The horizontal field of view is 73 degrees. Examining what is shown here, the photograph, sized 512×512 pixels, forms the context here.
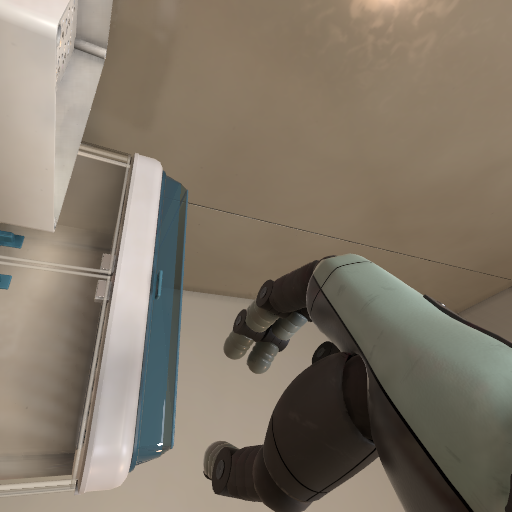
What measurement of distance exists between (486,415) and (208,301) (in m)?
1.186

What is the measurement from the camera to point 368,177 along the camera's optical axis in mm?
843

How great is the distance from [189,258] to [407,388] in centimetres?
100.3

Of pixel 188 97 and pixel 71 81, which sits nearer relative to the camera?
pixel 71 81

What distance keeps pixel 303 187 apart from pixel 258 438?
0.743 meters

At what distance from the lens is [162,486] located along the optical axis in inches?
34.22

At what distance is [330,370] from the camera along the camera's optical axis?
9.6 cm

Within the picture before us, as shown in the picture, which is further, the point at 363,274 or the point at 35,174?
the point at 35,174

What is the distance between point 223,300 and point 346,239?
48.8 cm

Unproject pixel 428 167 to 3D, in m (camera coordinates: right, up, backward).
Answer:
(0.414, 0.213, -0.835)

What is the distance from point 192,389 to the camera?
1.032 metres

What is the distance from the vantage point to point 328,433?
91 millimetres

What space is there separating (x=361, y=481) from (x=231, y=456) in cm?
120.4

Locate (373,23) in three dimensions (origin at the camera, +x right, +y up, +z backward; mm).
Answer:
(189, 375, -561)

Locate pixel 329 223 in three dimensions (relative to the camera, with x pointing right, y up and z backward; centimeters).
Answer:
(20.6, 9.1, -97.6)

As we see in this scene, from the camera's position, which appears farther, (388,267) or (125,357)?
(388,267)

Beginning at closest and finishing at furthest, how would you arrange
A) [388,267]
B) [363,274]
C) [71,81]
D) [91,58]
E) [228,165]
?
[363,274], [71,81], [91,58], [228,165], [388,267]

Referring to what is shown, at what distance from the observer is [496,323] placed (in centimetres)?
146.4

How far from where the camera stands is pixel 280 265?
113.3 centimetres

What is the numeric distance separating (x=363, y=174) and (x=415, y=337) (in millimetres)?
811

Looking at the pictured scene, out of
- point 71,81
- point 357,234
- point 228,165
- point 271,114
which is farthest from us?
point 357,234

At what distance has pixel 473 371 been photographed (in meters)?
0.070

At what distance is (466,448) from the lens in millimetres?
63
